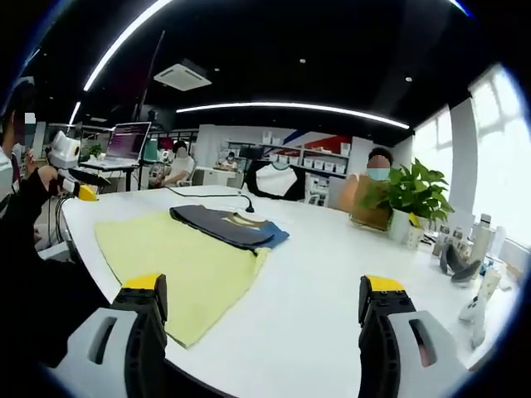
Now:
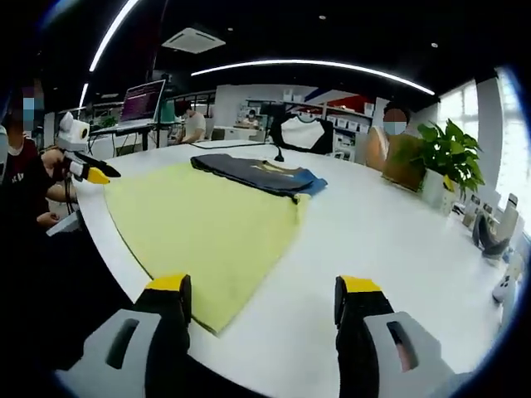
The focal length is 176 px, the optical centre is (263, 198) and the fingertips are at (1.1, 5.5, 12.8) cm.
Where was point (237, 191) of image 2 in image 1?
[207, 243]
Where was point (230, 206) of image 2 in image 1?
[201, 258]
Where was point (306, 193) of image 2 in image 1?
[266, 247]
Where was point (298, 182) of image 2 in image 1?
[261, 236]
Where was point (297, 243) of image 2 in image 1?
[252, 289]
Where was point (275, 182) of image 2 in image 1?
[241, 235]
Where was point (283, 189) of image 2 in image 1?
[246, 244]
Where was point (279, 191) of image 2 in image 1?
[242, 246]
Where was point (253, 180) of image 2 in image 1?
[222, 233]
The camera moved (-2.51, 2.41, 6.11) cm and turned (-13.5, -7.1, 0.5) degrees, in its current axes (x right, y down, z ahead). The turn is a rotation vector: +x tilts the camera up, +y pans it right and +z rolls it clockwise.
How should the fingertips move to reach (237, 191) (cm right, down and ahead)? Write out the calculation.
Same point in image 1: (207, 243)
Lens distortion: small
Without the rotation = (207, 243) rotated by (13.5, 7.1, -0.5) degrees = (232, 200)
Disparity in y = 200 - 191 = 9 px, too small to triangulate
Depth by eye ~ 31.2 cm
Right of the camera = (x - centre x) * depth / focal length = (237 - 263) * 31.2 / 176 = -4.6 cm
Down from the camera = (y - centre y) * depth / focal length = (191 - 198) * 31.2 / 176 = -1.2 cm
From the fingertips = (right, down, depth) - fingertips = (-4.6, -1.2, 31.2) - (1.1, 5.5, 12.8) = (-5.7, -6.7, 18.4) cm
Would the fingertips close on that exact spot? no
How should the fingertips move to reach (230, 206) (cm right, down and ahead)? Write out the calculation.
Same point in image 1: (201, 258)
Lens distortion: small
Without the rotation = (201, 258) rotated by (13.5, 7.1, -0.5) degrees = (227, 214)
Disparity in y = 214 - 206 = 8 px, too small to triangulate
Depth by eye ~ 25.5 cm
Right of the camera ~ -4.9 cm
Down from the camera ~ 1.3 cm
From the fingertips = (right, down, depth) - fingertips = (-4.9, 1.3, 25.5) - (1.1, 5.5, 12.8) = (-6.0, -4.2, 12.7) cm
Would the fingertips close on that exact spot? no
